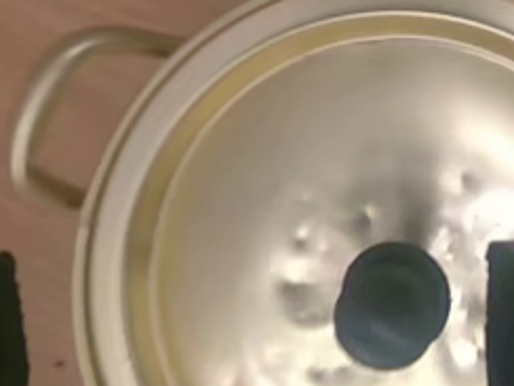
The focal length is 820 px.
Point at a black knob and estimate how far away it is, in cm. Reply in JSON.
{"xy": [394, 306], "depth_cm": 18.3}
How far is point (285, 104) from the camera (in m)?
0.221
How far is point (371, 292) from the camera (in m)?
0.185
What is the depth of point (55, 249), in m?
0.300
